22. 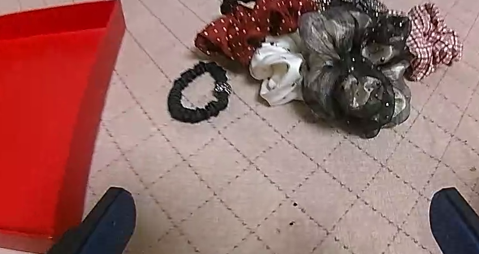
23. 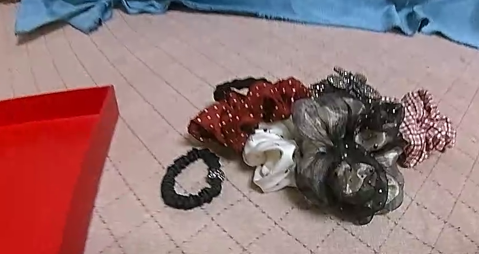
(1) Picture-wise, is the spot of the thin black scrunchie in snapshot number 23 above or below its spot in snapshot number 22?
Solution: below
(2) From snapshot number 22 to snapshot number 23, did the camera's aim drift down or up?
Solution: up
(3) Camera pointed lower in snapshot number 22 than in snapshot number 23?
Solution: yes
